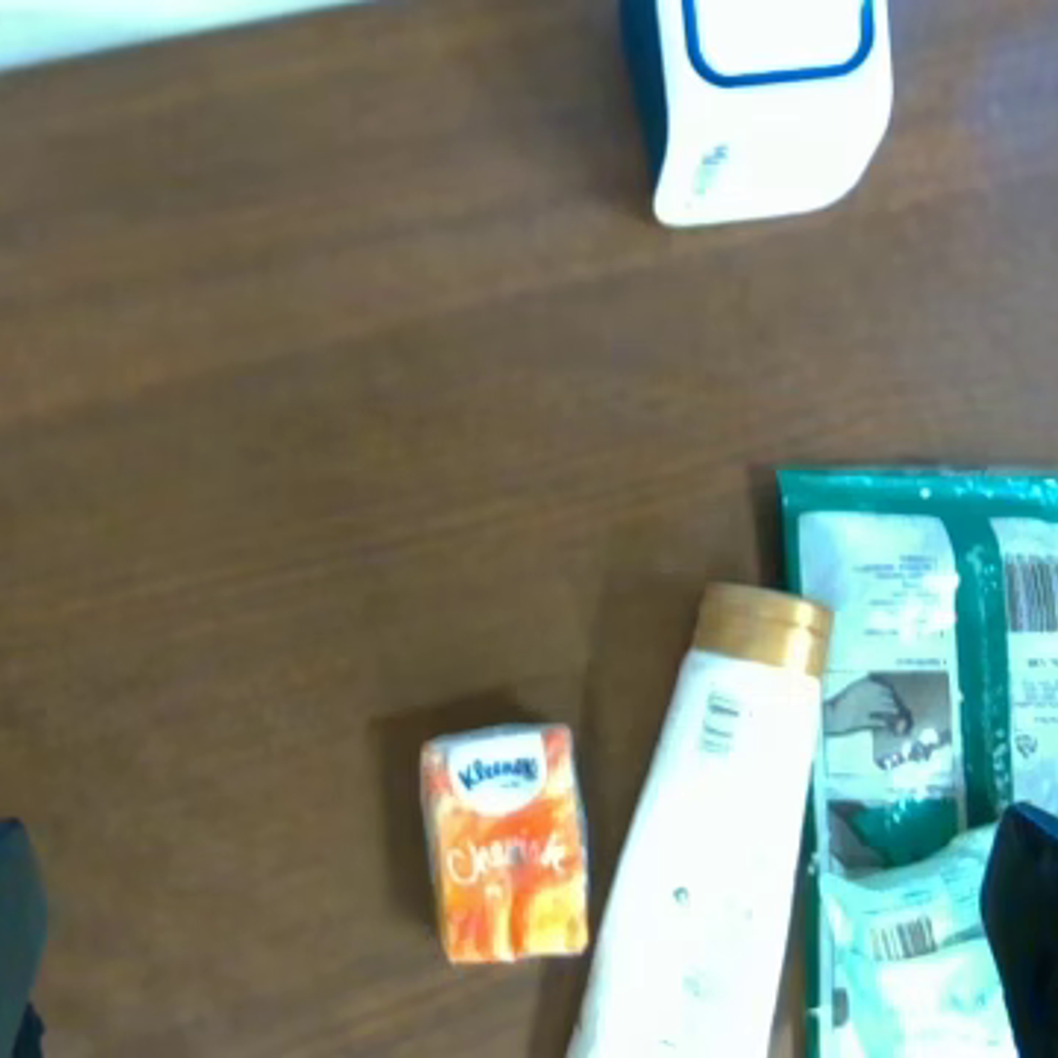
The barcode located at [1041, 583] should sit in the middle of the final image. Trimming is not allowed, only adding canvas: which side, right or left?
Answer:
right
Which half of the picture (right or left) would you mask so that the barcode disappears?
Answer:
right
